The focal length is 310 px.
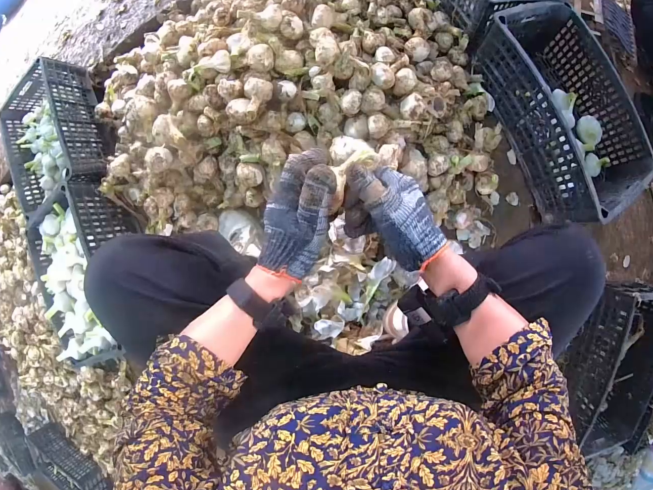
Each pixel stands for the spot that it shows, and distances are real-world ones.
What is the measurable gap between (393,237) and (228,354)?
197 mm

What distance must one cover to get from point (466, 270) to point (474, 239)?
1.426ft

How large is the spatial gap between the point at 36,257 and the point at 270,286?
82.5 centimetres

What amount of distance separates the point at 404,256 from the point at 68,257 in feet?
2.407

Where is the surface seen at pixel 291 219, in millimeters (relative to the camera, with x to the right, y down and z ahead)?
(-34, -24, 296)

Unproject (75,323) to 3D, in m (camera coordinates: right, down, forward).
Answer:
(-0.646, 0.218, 0.598)

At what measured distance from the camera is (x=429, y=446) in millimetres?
211

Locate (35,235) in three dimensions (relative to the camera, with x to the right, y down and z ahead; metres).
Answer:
(-0.812, -0.019, 0.588)

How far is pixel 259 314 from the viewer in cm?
30.1

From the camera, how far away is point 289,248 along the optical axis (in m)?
0.299

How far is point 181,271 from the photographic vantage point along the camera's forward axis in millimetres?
338

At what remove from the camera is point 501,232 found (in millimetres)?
665

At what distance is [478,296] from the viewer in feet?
0.917

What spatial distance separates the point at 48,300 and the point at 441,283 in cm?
90.8

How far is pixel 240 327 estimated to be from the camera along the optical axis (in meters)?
0.290

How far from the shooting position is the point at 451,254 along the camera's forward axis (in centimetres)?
28.5

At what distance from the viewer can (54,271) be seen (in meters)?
0.574
